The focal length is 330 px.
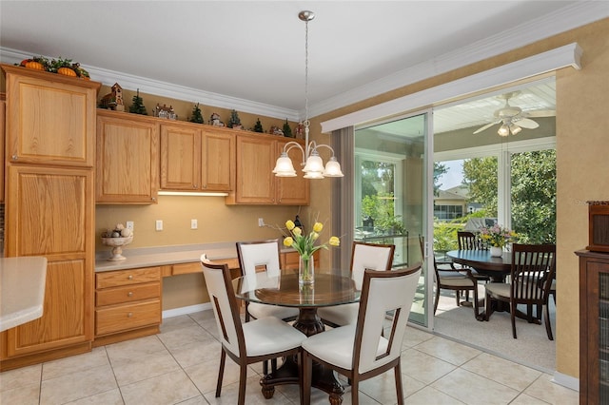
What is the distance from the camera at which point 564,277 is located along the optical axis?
8.25 ft

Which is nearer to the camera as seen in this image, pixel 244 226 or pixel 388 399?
pixel 388 399

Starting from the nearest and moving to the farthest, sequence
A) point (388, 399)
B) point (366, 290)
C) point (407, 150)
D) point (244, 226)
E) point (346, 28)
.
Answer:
point (366, 290)
point (388, 399)
point (346, 28)
point (407, 150)
point (244, 226)

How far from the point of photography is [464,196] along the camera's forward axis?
20.5ft

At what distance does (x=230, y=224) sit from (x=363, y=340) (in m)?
3.07

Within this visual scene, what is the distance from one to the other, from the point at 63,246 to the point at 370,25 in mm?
3241

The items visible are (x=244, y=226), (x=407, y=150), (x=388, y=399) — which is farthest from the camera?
(x=244, y=226)

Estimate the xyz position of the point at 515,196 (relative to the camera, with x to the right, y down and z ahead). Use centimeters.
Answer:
(352, -10, 551)

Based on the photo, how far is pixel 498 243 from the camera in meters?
4.27

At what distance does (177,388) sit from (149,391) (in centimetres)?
19

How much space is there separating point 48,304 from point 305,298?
2.34 meters

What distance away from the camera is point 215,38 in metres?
2.88

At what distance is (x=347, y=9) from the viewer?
8.13 ft

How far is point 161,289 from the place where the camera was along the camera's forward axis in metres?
3.48

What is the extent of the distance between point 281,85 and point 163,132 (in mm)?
1477

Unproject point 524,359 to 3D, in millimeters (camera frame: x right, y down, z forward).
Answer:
(1937, 1385, 2902)

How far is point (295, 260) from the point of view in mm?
4508

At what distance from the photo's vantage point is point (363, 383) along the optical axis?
2.52 meters

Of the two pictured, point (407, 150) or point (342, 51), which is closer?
point (342, 51)

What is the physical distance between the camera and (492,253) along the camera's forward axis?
4.28m

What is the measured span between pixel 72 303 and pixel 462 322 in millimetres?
4036

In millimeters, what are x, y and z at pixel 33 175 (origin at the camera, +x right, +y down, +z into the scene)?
(-2283, -229, 2783)
